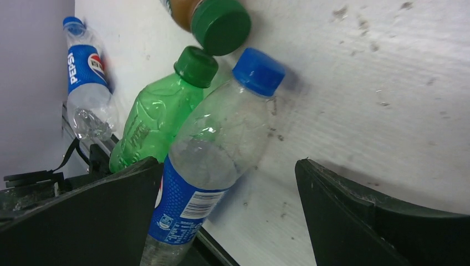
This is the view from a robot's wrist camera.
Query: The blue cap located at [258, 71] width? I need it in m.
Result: approximately 0.028 meters
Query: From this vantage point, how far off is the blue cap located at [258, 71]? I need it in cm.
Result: approximately 14.1 centimeters
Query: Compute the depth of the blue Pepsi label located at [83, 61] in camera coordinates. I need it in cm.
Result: approximately 34.5 centimeters
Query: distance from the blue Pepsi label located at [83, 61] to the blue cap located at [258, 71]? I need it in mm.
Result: approximately 315 millimeters
